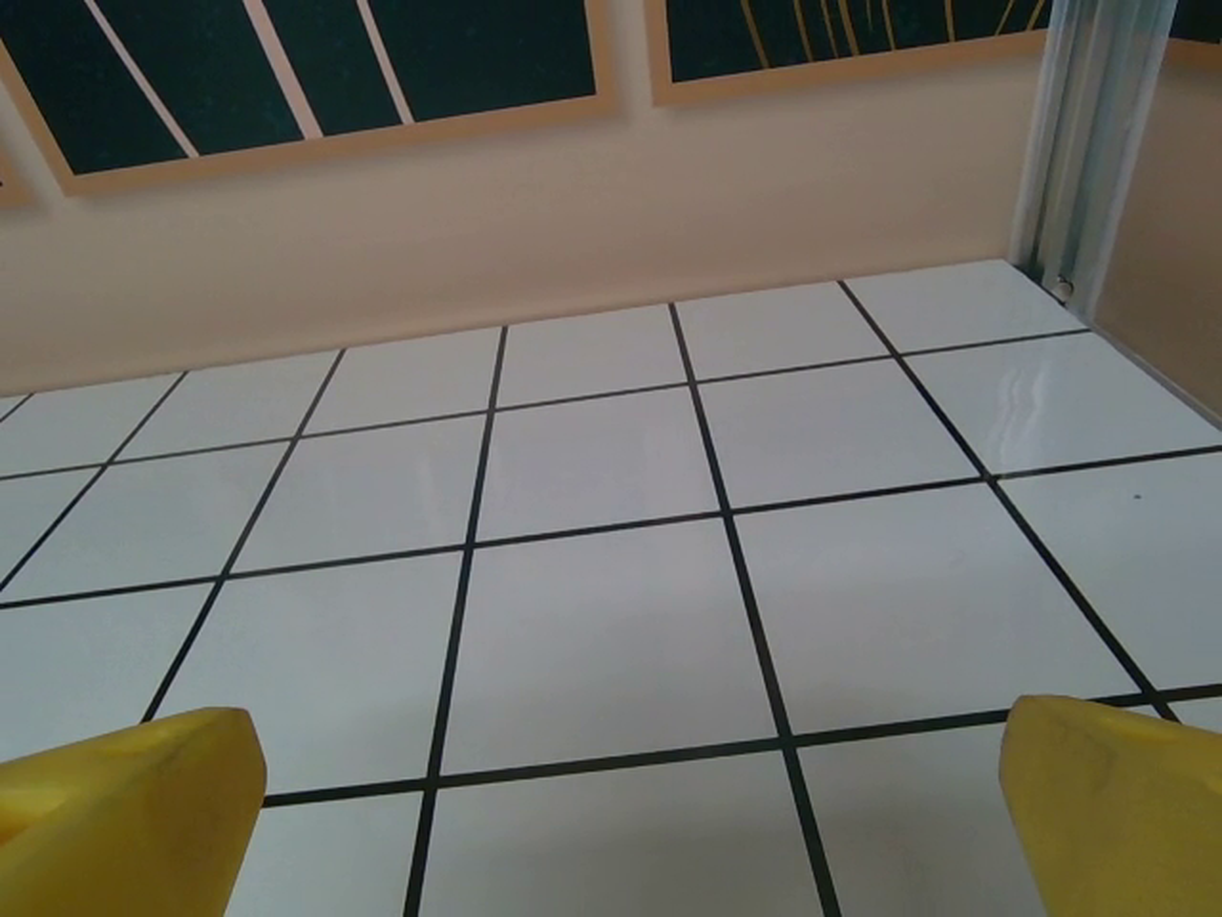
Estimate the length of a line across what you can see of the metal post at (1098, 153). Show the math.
Physical size ≈ 5.4 cm
Edges: (1035, 139), (1134, 161)
Apparent size = √((1134 − 1035)² + (161 − 139)²) = 101 px
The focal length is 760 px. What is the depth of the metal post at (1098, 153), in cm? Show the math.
Distance = focal length × physical size ÷ apparent size = 760 × 5.4 ÷ 101 = 40.6 cm
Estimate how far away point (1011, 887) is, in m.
0.17
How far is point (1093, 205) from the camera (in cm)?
43.5
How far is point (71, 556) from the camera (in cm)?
32.1
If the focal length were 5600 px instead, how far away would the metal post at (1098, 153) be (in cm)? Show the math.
Distance = focal length × physical size ÷ apparent size = 5600 × 5.4 ÷ 101 = 299.4 cm
